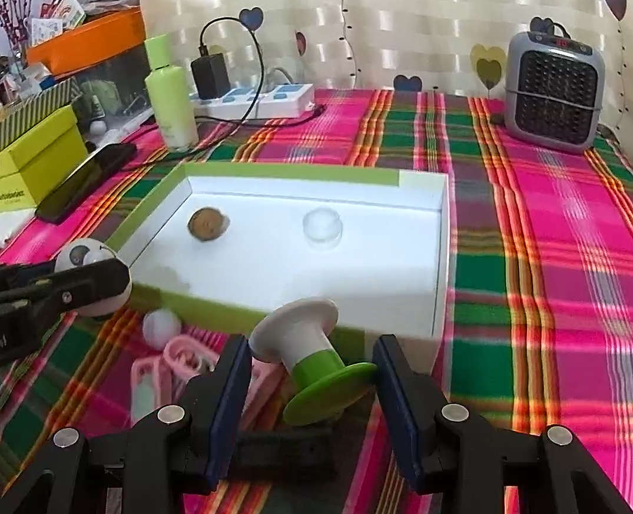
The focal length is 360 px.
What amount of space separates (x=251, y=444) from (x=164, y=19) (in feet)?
2.263

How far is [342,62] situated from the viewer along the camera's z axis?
1.729ft

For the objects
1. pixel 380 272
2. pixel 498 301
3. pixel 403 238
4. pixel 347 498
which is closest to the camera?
pixel 347 498

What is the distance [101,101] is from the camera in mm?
537

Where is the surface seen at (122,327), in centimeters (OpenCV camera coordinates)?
(-13.8, 5.0, 22.9)

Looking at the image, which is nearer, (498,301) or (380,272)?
(498,301)

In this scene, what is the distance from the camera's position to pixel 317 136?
1.321 feet

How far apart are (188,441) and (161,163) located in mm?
409

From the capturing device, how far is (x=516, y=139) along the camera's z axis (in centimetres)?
36.9

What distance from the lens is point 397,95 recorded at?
491mm

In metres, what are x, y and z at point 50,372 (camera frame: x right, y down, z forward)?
(-0.195, 0.086, 0.204)

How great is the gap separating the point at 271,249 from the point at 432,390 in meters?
0.197

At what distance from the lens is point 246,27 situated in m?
0.544

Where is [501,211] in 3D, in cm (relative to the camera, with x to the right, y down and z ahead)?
(15.5, -3.7, 27.4)

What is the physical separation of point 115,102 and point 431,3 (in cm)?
56.3

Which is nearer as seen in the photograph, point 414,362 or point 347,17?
point 414,362

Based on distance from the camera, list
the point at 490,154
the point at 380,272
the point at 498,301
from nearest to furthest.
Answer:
the point at 498,301
the point at 380,272
the point at 490,154

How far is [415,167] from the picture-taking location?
331 millimetres

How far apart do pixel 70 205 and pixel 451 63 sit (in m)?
0.580

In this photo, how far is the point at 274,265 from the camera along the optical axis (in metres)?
0.257

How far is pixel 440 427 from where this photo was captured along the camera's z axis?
0.239ft

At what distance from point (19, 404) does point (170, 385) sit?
137 mm

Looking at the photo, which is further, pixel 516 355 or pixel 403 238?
pixel 403 238
